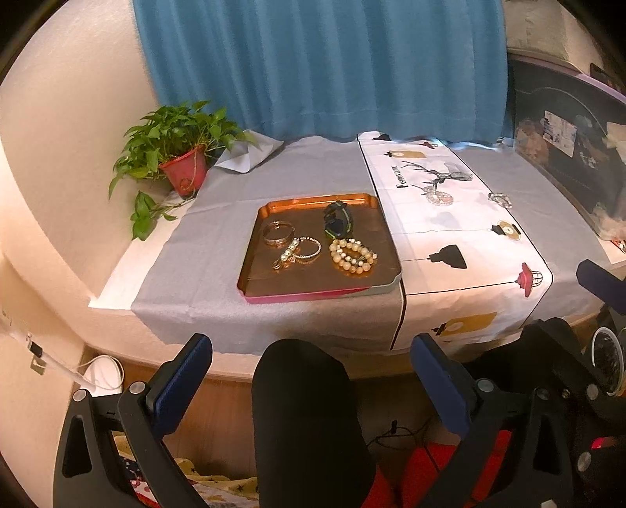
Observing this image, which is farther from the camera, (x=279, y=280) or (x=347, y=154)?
(x=347, y=154)

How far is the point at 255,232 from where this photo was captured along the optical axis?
459 mm

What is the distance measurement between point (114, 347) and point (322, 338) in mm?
951

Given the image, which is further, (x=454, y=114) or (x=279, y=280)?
(x=454, y=114)

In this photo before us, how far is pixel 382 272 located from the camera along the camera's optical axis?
1.166 feet

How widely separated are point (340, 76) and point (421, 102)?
0.916ft

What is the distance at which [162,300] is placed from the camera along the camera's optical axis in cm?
38.8

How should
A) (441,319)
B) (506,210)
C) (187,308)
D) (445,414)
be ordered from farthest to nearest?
(506,210) > (187,308) > (441,319) > (445,414)

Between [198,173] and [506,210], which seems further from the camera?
[198,173]

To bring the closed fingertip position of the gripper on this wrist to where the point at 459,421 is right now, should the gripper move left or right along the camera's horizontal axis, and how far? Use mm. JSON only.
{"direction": "right", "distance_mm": 50}

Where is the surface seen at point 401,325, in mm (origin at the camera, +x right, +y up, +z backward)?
(140, -94, -347)

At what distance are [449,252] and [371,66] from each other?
0.667 meters

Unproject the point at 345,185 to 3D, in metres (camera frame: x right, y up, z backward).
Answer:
(0.081, 0.192, -0.553)

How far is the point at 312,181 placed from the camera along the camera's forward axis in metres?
0.591

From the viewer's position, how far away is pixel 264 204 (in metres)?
0.543

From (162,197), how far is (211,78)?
0.450 metres

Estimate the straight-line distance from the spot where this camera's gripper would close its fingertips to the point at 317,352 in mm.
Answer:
212

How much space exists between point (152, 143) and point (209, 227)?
30.9cm

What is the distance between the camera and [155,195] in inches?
26.11

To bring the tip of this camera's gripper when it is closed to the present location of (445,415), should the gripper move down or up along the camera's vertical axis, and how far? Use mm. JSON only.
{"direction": "down", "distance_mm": 21}

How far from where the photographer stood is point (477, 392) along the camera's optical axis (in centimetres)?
6.1

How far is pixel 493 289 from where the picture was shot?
0.299 meters

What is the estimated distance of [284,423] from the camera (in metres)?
0.225

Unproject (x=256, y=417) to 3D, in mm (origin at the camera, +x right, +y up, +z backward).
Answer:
(-67, -187, -249)

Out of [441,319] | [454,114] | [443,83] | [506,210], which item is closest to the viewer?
[441,319]

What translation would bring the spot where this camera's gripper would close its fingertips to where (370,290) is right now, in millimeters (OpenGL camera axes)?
(81, 0, -192)

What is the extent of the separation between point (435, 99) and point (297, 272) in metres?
0.732
